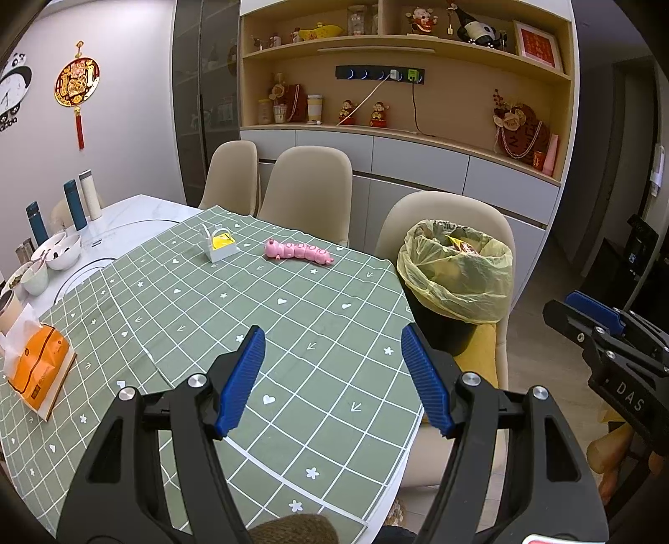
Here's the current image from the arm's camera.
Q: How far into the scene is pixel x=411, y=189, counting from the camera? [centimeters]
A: 104.0
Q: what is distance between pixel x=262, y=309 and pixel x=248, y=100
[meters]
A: 1.395
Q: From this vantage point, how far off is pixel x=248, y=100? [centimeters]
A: 123.5
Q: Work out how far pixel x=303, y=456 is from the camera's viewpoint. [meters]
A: 0.222
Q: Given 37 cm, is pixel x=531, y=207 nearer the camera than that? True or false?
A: false
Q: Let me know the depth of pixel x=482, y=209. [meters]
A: 0.569
